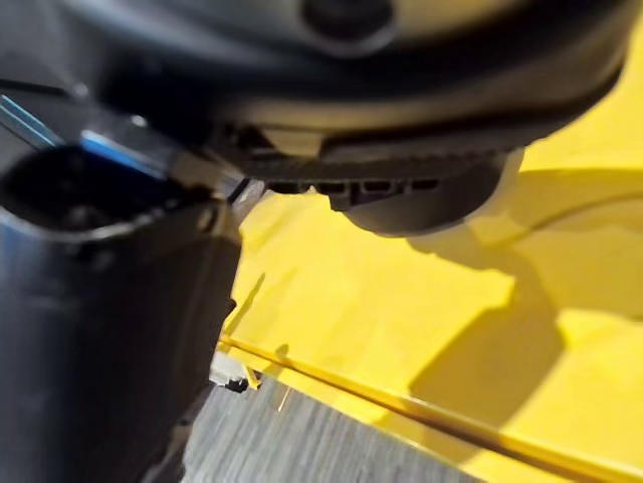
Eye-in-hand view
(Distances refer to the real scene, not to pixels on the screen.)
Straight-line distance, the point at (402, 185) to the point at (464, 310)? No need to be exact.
The direct distance between the point at (402, 185) and the point at (464, 310) works out to 7 centimetres.
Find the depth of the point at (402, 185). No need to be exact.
The distance between the lens and the point at (402, 185) is 10 centimetres.
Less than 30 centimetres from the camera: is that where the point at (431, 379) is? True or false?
true
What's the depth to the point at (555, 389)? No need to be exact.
The depth of the point at (555, 389) is 10 centimetres.
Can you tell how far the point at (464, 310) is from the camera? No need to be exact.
Seen from the camera, the point at (464, 310) lies at a depth of 14 centimetres.
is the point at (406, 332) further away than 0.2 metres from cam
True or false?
false
